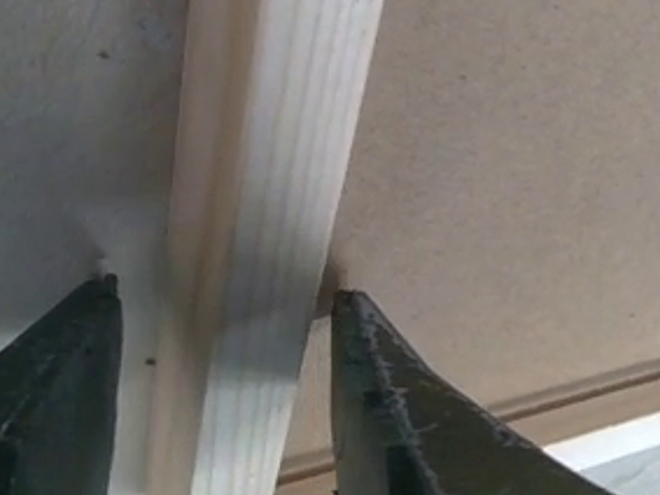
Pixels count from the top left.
> Relative to point [243, 208], how far back does point [318, 405] sit, in centimeters? Tell me briefly.
Just about 5.0 cm.
> Tell me: point [17, 444] or point [190, 19], which is nearer the camera? Answer in a sentence.
Point [17, 444] is in front.
> Point [134, 106] — depth, in centimeters? Tell me briefly.
Looks like 12.7 cm.
> Relative to the camera, is point [192, 201] farther off than point [427, 456]? (yes/no)
yes
